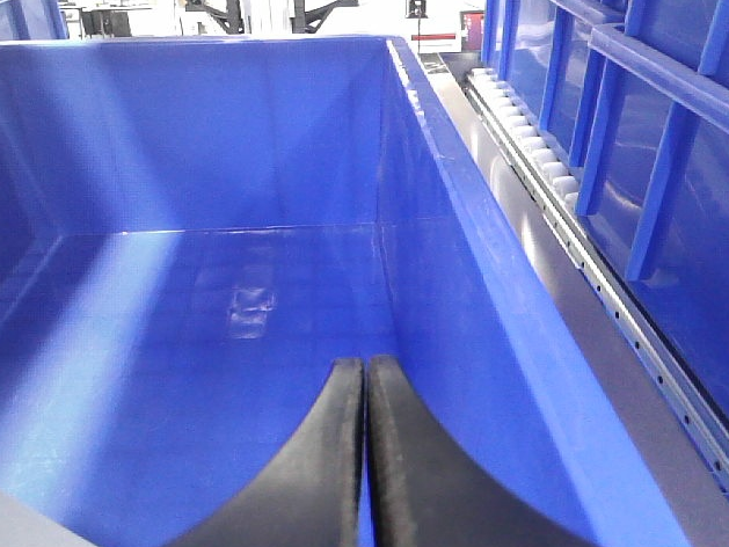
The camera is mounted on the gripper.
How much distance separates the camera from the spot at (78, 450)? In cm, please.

Roughly 33.9 cm.

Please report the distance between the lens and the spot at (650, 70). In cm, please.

40.6 cm from the camera.

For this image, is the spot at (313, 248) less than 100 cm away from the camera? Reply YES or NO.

YES

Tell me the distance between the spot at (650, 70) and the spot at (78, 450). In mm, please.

That's roughly 449 mm.

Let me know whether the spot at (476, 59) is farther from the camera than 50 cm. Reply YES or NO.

YES

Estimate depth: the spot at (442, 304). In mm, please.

Roughly 264 mm from the viewpoint.

